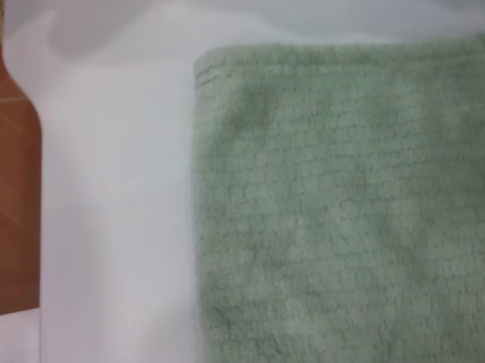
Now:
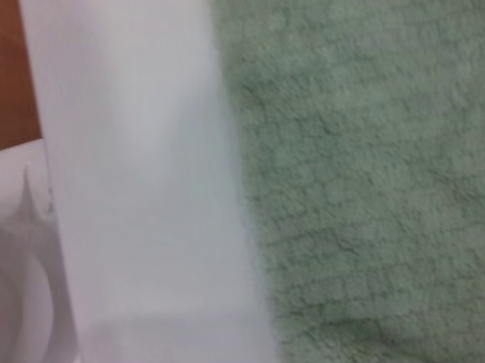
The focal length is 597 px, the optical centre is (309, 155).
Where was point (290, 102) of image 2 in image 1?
[250, 324]
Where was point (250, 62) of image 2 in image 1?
[222, 289]
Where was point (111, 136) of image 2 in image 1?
[99, 342]
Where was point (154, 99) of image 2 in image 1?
[140, 313]
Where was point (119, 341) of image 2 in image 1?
out of view
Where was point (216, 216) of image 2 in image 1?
out of view
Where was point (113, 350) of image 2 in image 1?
out of view
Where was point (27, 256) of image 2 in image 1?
out of view
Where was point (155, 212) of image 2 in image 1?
out of view
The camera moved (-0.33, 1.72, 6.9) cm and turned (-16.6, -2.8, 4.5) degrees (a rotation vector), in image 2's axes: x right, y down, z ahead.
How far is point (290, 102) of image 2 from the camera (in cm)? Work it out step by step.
In image 1: (250, 324)
Lens distortion: small
Without the rotation = (250, 324) rotated by (16.6, 2.8, -4.5) degrees = (287, 149)
Shift in y = 149 - 102 = 47 px
Pixels from centre = 149 - 155 = -6 px
Depth = (focal length * move down - pixels from centre * move ahead) / shift = (597 * 1.72 - (-6) * 6.9) / 47 = (1026.84 - (-41.4)) / 47 = 1068.24 / 47 = 22.7 cm
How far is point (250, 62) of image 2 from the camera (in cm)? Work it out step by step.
In image 1: (222, 289)
Lens distortion: small
Without the rotation = (222, 289) rotated by (16.6, 2.8, -4.5) degrees = (257, 119)
Shift in y = 119 - 62 = 57 px
Pixels from centre = 119 - 155 = -36 px
Depth = (focal length * move down - pixels from centre * move ahead) / shift = (597 * 1.72 - (-36) * 6.9) / 57 = (1026.84 - (-248.4)) / 57 = 1275.24 / 57 = 22.4 cm
